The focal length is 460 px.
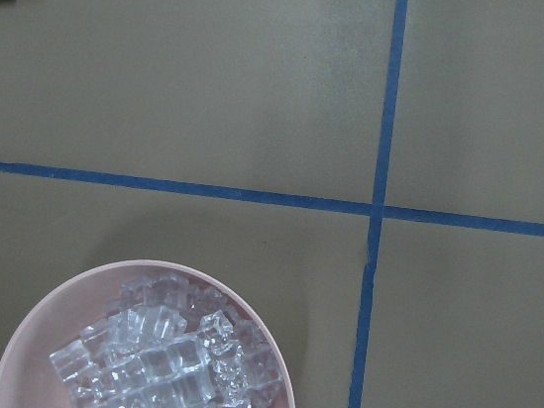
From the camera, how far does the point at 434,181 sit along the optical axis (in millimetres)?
378

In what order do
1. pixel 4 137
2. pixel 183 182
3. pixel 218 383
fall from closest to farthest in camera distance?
pixel 218 383 < pixel 183 182 < pixel 4 137

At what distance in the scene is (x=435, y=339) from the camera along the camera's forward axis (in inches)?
14.39

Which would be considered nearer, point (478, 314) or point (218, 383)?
point (218, 383)

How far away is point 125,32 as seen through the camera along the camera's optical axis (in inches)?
16.85

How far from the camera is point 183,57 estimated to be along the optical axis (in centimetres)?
41.8

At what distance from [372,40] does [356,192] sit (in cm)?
13.4

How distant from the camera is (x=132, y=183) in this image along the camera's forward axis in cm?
41.2

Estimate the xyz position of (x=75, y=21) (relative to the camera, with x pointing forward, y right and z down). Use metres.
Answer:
(0.435, -0.184, -0.171)

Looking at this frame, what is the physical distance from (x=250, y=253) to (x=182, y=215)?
68 millimetres

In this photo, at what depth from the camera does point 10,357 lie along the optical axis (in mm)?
310

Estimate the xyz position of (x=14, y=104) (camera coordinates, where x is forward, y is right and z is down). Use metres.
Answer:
(0.435, -0.240, -0.093)

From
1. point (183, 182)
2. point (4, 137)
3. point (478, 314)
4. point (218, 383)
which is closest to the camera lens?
point (218, 383)

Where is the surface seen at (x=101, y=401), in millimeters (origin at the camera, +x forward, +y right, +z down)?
(343, -127, 147)

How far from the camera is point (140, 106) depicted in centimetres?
41.8

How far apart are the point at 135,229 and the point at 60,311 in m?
0.101

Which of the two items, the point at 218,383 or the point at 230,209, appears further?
the point at 230,209

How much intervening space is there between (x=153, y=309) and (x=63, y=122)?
0.206m

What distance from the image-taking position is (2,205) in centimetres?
42.6

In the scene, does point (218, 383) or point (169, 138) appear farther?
point (169, 138)

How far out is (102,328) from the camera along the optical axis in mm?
357

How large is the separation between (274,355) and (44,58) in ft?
1.143

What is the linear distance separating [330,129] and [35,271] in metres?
0.291
